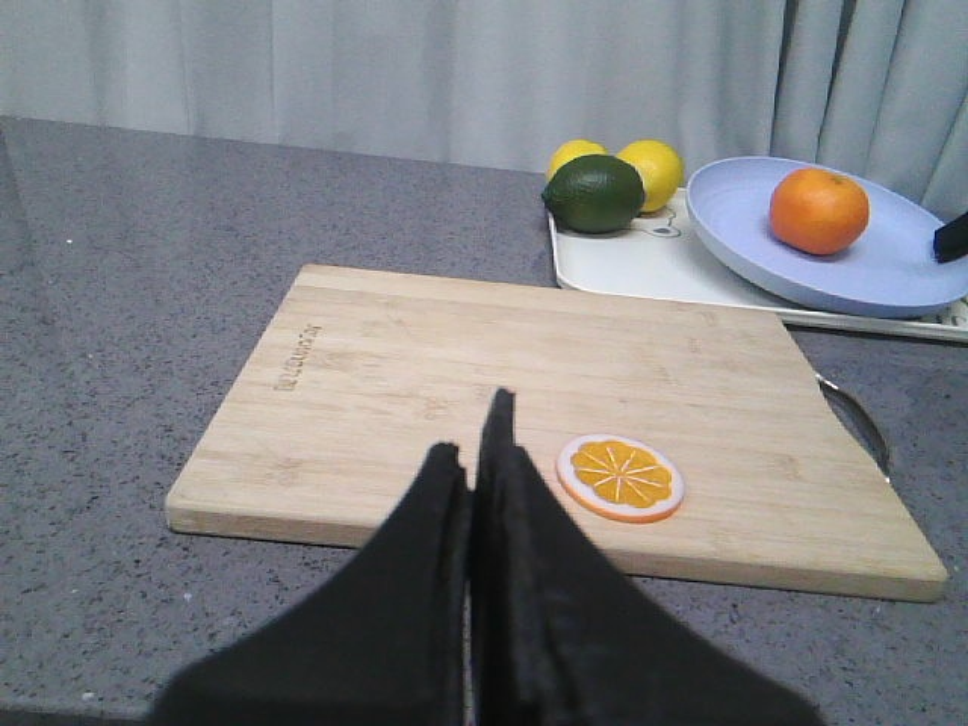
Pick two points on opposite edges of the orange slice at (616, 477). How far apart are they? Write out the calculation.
Real size ≈ 5.8 cm
Endpoints: (556, 462), (683, 494)
Size in the image = sqrt((683 - 556)^2 + (494 - 462)^2) = 131 px
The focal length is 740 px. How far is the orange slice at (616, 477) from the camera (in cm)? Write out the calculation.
Distance from the camera = focal length * real size / size in the image = 740 * 5.8 / 131 = 32.8 cm
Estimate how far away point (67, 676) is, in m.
0.25
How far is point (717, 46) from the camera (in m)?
0.74
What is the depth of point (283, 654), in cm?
6.3
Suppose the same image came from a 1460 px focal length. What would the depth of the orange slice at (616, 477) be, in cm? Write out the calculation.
Distance from the camera = focal length * real size / size in the image = 1460 * 5.8 / 131 = 64.6 cm
